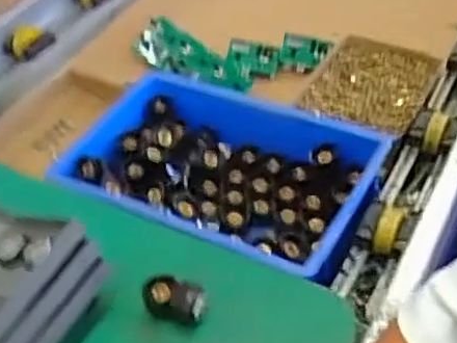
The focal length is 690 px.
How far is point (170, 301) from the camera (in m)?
0.53
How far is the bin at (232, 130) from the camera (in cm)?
71.8
